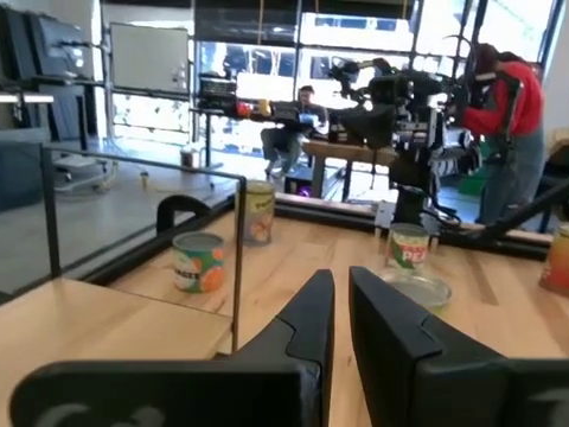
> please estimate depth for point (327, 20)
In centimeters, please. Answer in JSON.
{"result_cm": 392}
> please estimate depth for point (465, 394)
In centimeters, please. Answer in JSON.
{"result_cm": 4}
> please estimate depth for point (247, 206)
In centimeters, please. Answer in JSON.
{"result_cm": 62}
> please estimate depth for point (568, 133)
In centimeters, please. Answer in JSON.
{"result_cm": 272}
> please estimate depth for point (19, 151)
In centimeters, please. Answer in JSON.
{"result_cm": 312}
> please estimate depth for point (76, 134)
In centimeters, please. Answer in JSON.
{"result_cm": 403}
